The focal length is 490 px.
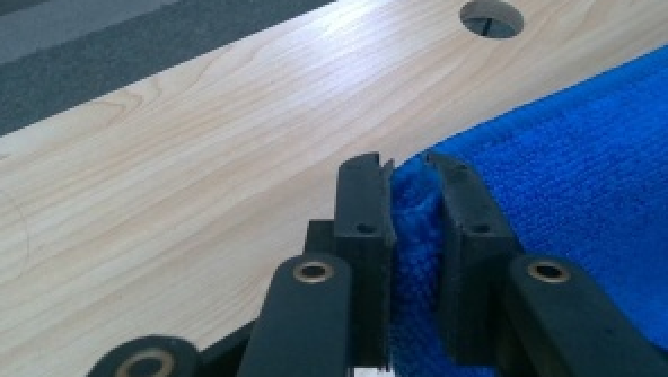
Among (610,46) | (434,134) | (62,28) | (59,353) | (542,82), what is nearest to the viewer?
(59,353)

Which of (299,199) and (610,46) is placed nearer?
(299,199)

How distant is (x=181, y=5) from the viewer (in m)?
1.307

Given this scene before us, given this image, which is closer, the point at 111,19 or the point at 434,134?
the point at 434,134

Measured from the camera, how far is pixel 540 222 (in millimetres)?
105

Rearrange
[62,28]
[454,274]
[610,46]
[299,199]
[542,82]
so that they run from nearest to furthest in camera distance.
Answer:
[454,274], [299,199], [542,82], [610,46], [62,28]

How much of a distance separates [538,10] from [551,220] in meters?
0.322

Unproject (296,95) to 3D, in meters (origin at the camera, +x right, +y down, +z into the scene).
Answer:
(-0.024, -0.061, 0.317)

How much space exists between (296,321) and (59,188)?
26.1cm

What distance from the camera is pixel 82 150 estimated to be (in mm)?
292

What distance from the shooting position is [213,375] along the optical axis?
0.065 meters

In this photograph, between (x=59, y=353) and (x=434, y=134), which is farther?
(x=434, y=134)

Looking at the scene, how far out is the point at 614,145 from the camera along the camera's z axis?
116 millimetres

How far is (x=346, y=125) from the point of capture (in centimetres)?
30.3

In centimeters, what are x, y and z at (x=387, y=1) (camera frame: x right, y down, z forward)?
(4.2, -14.7, 37.6)

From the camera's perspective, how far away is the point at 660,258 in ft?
0.482

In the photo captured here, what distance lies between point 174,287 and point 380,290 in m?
0.187

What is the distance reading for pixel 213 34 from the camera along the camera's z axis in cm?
124.1

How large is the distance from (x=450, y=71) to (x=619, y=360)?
0.299 m

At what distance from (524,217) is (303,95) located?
0.761ft

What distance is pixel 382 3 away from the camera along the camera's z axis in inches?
14.75

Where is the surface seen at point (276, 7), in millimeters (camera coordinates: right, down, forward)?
(-155, -489, 1305)

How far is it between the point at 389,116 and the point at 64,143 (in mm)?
197
